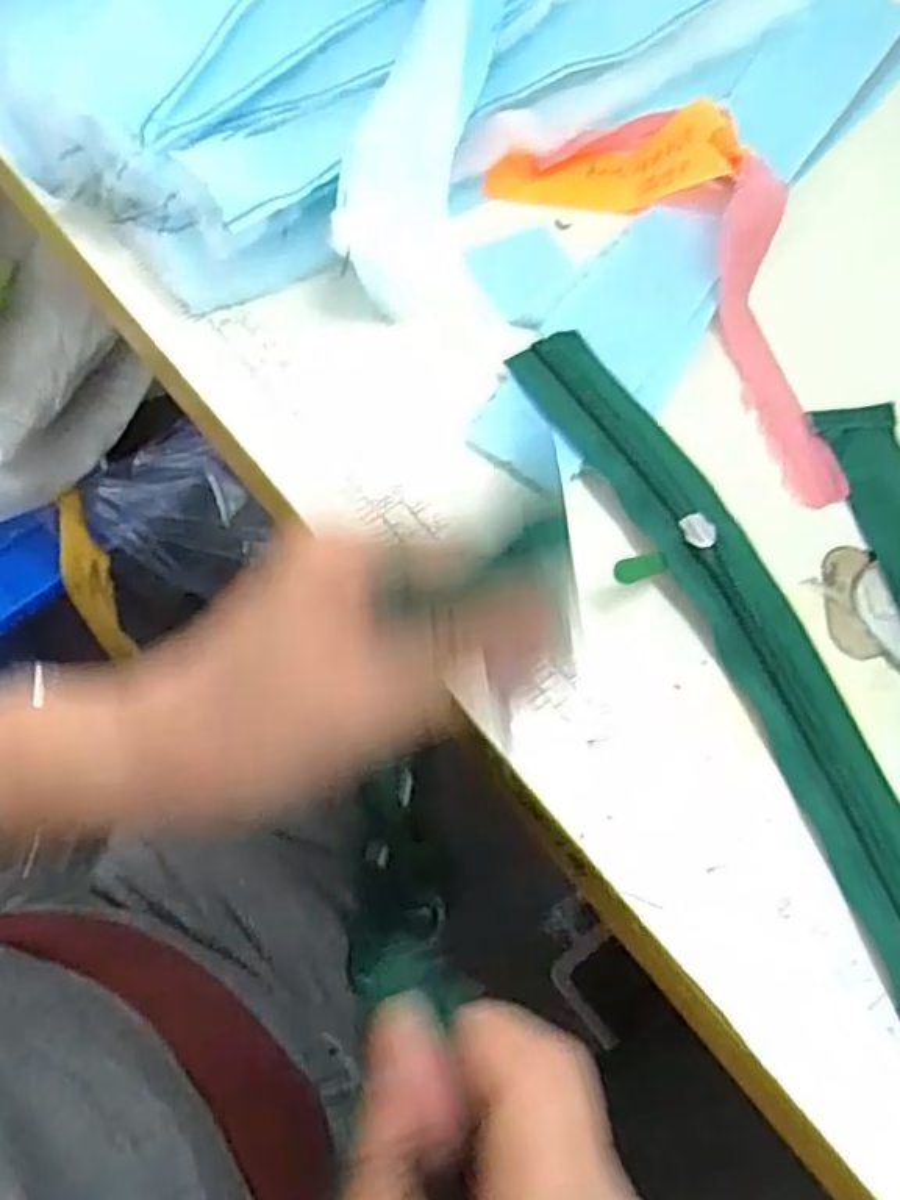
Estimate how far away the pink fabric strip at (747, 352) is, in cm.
33.2
